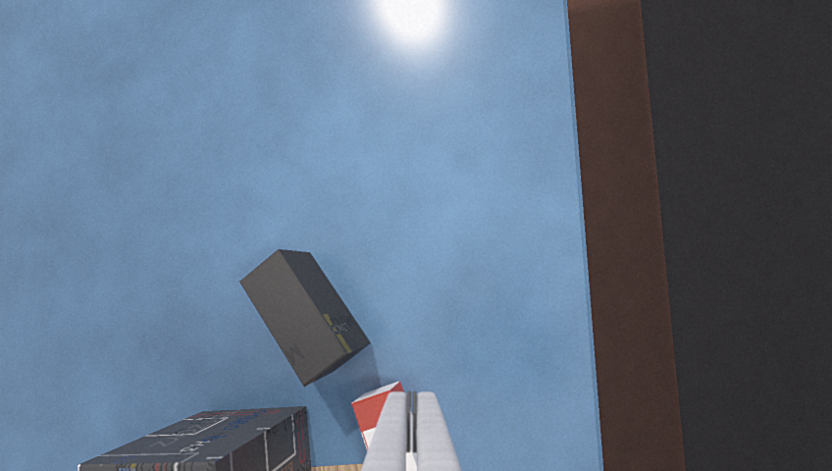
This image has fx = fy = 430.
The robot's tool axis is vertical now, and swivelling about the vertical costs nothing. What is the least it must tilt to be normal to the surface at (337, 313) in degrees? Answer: Around 90 deg
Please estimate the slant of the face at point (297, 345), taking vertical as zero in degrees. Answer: Around 90 deg
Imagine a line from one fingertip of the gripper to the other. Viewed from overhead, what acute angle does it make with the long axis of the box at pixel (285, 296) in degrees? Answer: Around 53 deg
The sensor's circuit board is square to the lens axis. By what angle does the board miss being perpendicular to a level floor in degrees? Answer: Around 75 deg
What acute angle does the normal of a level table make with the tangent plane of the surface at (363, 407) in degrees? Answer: Around 89 deg
